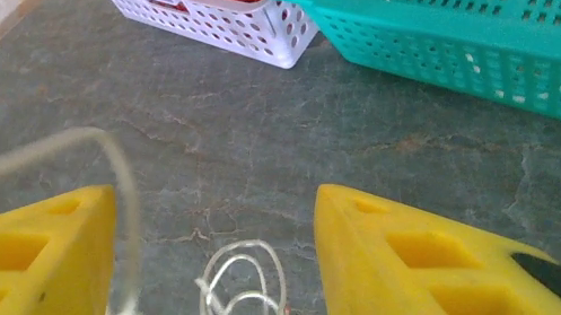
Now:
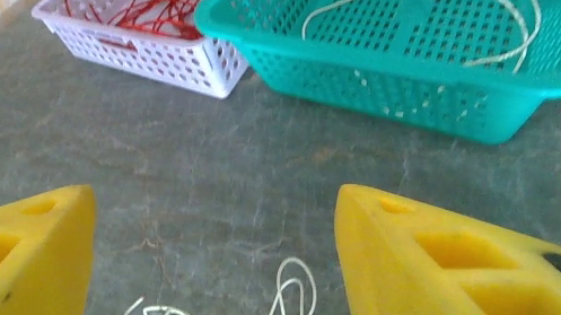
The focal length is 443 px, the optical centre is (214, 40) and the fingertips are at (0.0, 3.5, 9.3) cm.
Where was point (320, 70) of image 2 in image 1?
[406, 39]
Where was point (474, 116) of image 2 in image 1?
out of view
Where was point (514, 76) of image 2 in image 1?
out of view
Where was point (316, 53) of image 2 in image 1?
[401, 18]
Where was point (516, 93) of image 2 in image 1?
out of view
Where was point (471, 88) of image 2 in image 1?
out of view
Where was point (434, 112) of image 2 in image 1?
out of view
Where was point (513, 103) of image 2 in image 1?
out of view
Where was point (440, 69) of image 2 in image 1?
out of view
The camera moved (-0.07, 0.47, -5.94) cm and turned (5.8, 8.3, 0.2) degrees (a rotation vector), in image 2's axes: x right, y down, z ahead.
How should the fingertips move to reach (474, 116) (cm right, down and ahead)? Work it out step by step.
Match in image 1: out of view, so can't triangulate
Estimated depth ≈ 28.2 cm
Right of the camera ≈ 16.8 cm
Down from the camera ≈ 4.9 cm
Offset = (right, down, depth) − fingertips = (16.8, 4.9, 28.2) − (0.0, 3.5, 9.3) = (16.8, 1.4, 18.9) cm
Is that point where the fingertips would close? no
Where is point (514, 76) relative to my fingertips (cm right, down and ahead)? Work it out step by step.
Match in image 1: out of view, so can't triangulate
Estimated depth ≈ 22.7 cm
Right of the camera ≈ 15.6 cm
Down from the camera ≈ 1.9 cm
Offset = (right, down, depth) − fingertips = (15.6, 1.9, 22.7) − (0.0, 3.5, 9.3) = (15.6, -1.6, 13.4) cm
Is that point where the fingertips would close? no
